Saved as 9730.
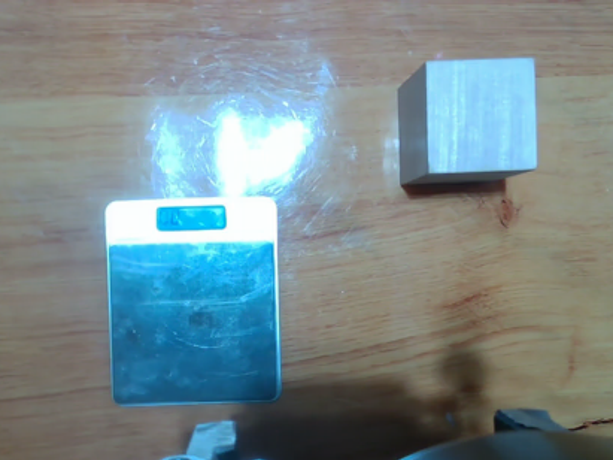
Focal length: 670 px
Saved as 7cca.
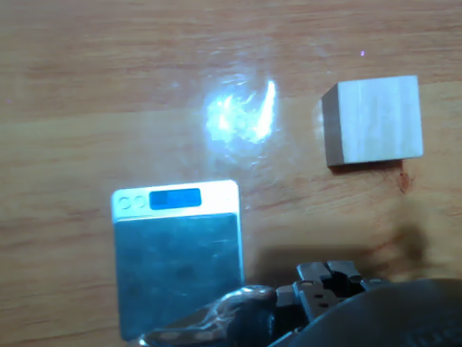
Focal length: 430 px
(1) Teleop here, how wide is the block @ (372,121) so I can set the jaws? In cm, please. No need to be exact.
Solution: The physical width of the block @ (372,121) comes out to 8 centimeters.
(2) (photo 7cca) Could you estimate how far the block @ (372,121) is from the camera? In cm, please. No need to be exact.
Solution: In camera coordinates, the block @ (372,121) has a depth of 31 centimeters.
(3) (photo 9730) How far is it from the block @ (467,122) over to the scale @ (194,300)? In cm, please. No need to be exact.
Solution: In the real scene, the block @ (467,122) and the scale @ (194,300) are separated by 19 centimeters, point to point.
